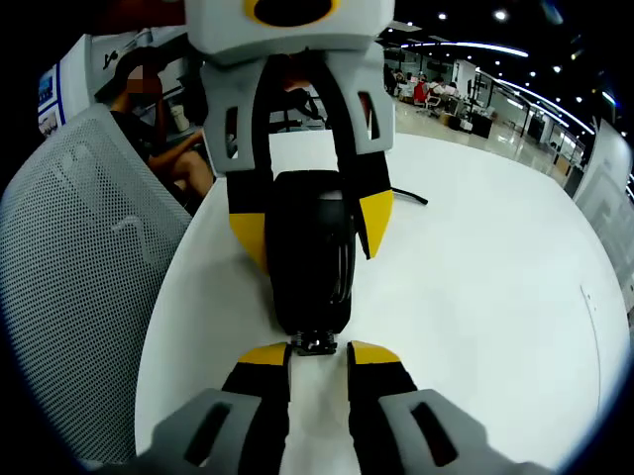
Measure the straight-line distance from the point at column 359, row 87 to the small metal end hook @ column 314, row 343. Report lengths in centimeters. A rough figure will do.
About 14 centimeters
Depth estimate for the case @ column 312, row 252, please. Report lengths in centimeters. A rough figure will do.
About 10 centimeters
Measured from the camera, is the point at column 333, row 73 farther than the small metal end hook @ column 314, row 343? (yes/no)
No
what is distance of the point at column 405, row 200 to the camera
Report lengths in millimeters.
About 233 millimeters
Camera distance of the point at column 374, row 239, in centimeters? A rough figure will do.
About 12 centimeters
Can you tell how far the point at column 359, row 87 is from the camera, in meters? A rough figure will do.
About 0.08 meters
